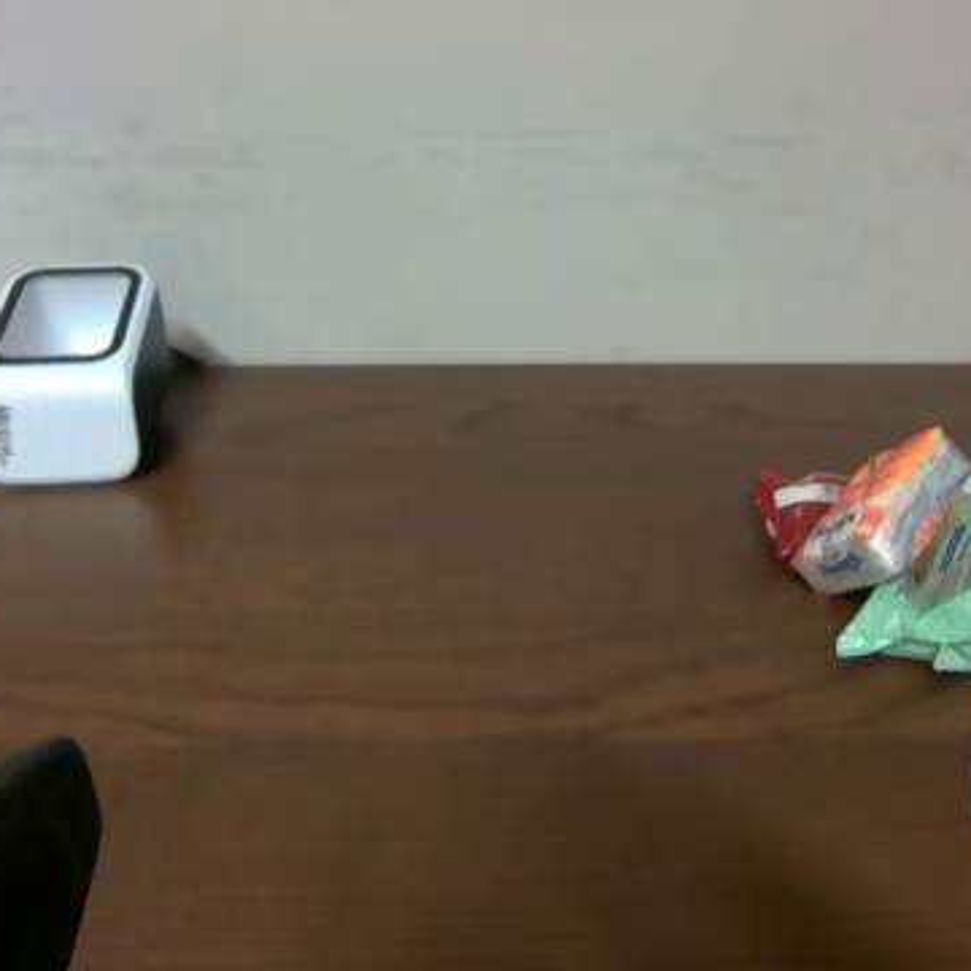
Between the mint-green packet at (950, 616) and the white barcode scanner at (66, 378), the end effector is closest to the mint-green packet.
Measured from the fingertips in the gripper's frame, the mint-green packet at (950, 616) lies 16.6 cm right, 11.5 cm down and 21.3 cm forward.
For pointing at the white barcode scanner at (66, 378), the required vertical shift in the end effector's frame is down.
